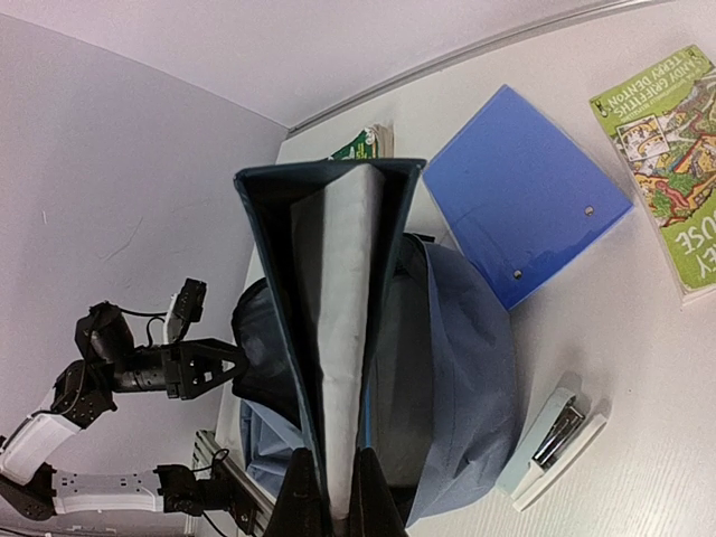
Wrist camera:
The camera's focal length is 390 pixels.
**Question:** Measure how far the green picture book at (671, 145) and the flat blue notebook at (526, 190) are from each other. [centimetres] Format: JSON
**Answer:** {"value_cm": 15.0}

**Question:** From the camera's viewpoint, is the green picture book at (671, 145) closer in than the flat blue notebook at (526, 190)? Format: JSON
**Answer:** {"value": true}

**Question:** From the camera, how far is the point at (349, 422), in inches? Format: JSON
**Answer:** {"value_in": 2.5}

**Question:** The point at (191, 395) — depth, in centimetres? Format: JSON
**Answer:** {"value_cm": 40.9}

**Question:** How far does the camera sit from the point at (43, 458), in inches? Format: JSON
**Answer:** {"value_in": 15.0}

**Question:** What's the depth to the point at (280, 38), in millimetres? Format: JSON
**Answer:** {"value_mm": 559}

